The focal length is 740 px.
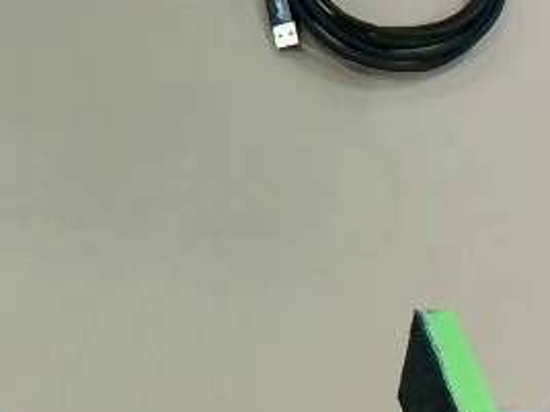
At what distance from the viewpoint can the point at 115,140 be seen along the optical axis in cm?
36.8

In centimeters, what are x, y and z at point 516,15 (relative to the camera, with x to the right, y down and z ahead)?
(14.8, -11.3, 42.4)

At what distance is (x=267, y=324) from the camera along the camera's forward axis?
0.36 meters

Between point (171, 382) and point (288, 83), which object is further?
point (288, 83)

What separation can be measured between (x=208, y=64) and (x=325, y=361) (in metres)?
0.16

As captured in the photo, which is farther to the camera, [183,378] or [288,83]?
[288,83]

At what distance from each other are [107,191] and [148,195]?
0.02 meters

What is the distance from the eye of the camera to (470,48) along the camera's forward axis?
0.41 meters

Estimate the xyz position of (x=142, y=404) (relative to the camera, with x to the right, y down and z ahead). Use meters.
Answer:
(-0.062, 0.096, 0.342)

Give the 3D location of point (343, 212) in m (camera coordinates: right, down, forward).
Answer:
(0.035, 0.003, 0.379)

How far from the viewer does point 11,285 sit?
13.50 inches

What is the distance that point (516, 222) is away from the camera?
0.40 metres

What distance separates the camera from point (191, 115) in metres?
0.38

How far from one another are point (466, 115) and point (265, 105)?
114 millimetres

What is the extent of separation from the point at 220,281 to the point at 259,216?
0.04 m

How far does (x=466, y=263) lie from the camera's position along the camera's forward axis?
15.14 inches

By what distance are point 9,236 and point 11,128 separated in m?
0.06

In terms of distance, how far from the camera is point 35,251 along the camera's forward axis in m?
0.35

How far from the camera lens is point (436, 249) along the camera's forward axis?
383 mm

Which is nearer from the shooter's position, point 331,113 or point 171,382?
point 171,382

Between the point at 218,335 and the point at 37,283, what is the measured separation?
92 mm
